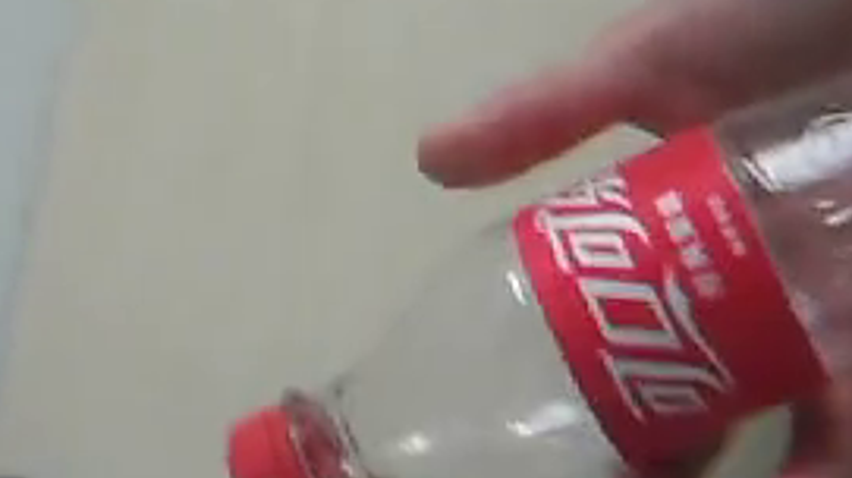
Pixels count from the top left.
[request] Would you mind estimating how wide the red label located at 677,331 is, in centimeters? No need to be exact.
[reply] About 4 centimeters across.
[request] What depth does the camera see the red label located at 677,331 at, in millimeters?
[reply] Its depth is about 252 millimeters.
